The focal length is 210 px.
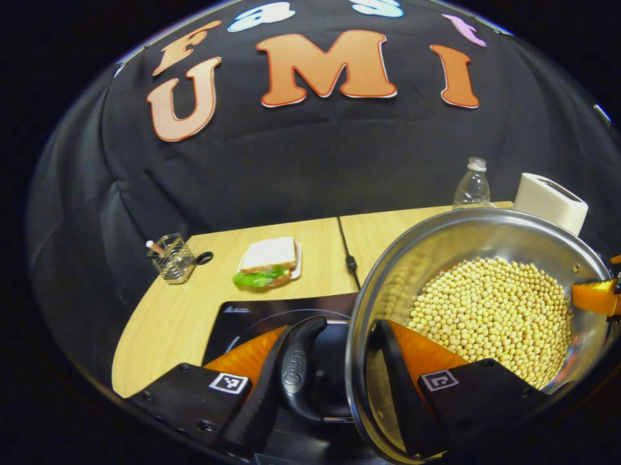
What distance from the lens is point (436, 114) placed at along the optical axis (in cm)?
40.9

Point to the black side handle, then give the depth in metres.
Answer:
(299,368), 0.082 metres

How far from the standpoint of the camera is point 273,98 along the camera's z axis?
41.7 cm

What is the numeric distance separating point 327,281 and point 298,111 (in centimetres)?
47.0

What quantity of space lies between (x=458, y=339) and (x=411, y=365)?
94 mm

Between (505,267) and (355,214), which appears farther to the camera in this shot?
(355,214)

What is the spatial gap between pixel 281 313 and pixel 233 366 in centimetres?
18.9

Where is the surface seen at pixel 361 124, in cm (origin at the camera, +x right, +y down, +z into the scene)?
(12.7, -32.7, 46.1)

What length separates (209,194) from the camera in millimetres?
606

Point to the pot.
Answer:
(486, 303)

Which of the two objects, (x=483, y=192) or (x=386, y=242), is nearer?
(x=483, y=192)

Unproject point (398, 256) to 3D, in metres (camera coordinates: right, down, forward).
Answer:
(0.066, 0.021, 0.145)

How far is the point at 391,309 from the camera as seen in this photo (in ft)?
0.484

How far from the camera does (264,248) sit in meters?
0.416

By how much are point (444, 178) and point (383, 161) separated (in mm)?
220

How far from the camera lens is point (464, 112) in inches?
15.08

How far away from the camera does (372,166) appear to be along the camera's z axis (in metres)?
0.533

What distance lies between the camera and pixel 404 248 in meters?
0.150

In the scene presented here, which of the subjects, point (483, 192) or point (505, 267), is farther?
point (483, 192)
